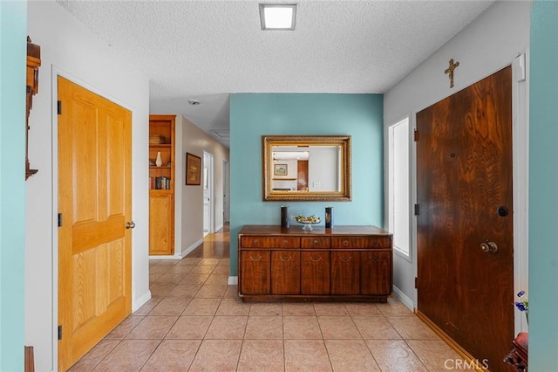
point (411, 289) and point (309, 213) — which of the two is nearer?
point (411, 289)

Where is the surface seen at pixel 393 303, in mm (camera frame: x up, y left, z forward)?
(-1258, -1230, 3072)

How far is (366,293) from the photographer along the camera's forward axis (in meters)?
3.01

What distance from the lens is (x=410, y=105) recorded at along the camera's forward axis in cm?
292

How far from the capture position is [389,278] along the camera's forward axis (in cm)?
300

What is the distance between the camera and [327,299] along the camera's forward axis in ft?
10.0

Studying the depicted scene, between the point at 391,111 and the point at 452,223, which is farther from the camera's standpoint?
the point at 391,111

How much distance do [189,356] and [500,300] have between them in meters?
2.13

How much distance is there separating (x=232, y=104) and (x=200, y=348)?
8.70 ft

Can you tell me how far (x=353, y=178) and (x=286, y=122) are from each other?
1095mm

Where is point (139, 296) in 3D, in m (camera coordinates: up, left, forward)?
(-1.14, 1.44, 2.96)

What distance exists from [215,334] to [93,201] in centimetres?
147

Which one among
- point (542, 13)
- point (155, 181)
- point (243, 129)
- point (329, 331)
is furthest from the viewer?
point (155, 181)

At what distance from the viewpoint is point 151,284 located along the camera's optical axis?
3.67m

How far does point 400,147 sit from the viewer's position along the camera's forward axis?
3.31m

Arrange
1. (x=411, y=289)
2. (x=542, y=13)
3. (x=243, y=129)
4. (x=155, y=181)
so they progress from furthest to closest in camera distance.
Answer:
(x=155, y=181)
(x=243, y=129)
(x=411, y=289)
(x=542, y=13)

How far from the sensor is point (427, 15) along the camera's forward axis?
77.0 inches

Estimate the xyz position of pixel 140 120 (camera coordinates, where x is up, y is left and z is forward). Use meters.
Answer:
(0.68, 1.42, 2.95)

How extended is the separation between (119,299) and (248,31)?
2539 millimetres

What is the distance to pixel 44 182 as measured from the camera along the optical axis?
1.74 m

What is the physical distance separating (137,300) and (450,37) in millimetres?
3669

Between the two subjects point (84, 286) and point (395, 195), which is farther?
point (395, 195)

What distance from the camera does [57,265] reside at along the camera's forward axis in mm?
1833
